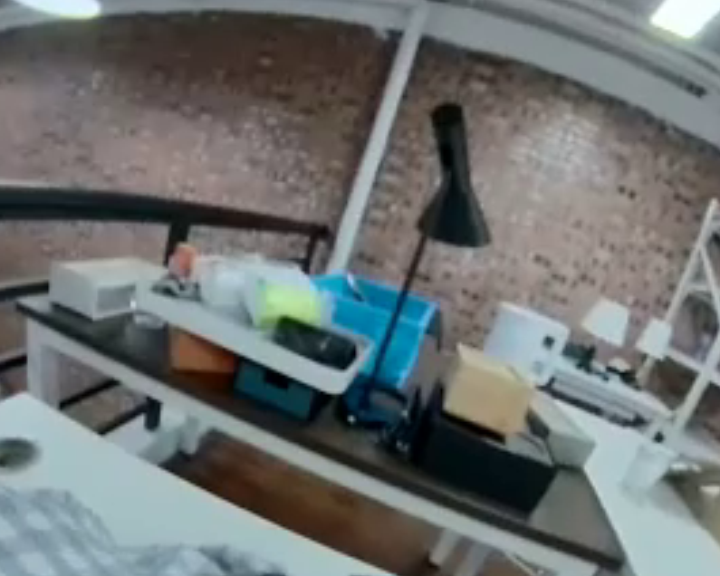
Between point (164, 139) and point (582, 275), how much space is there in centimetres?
320.4

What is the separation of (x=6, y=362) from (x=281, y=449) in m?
0.735

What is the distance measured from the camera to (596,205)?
2475 mm

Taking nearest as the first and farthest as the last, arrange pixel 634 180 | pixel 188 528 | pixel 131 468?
1. pixel 188 528
2. pixel 131 468
3. pixel 634 180

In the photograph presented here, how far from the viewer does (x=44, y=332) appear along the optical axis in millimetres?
690

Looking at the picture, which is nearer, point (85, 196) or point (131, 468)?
point (131, 468)

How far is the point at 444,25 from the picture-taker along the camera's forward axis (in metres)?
2.567

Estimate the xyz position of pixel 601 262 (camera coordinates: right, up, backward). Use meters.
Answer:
(1.527, 0.209, -2.483)

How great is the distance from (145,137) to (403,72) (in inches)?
82.43

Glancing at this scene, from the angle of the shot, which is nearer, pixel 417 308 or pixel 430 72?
pixel 417 308

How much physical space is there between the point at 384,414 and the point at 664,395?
2657mm

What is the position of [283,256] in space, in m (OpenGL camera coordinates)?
(-0.540, 0.233, -2.941)

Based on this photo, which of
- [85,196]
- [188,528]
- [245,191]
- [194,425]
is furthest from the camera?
[245,191]

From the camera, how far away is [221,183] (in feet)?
9.891

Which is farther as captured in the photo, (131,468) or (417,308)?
(417,308)

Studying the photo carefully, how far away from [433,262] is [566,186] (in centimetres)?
96.9

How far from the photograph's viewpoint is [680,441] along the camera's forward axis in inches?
69.25

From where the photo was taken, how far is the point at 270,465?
164.6cm

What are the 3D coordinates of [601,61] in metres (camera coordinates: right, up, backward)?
(1.522, 1.482, -2.376)

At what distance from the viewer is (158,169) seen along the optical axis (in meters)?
3.127

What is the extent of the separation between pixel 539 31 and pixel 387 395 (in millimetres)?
2720

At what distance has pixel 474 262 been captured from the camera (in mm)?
2657

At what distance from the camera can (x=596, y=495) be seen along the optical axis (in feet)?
2.094
